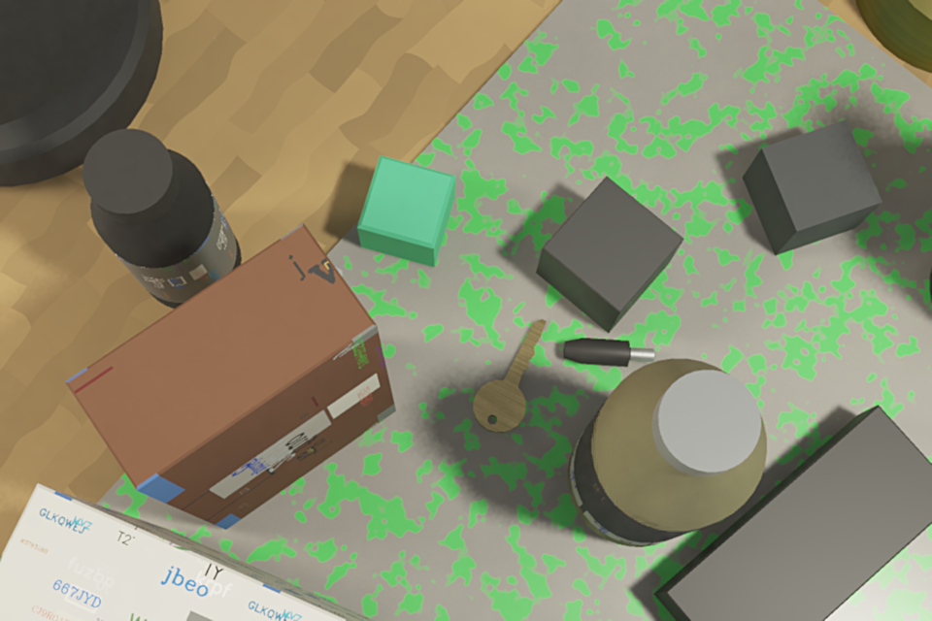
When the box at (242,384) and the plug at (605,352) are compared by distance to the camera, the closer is the box.
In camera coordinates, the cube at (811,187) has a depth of 540 millimeters.
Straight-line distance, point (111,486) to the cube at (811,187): 304 millimeters.
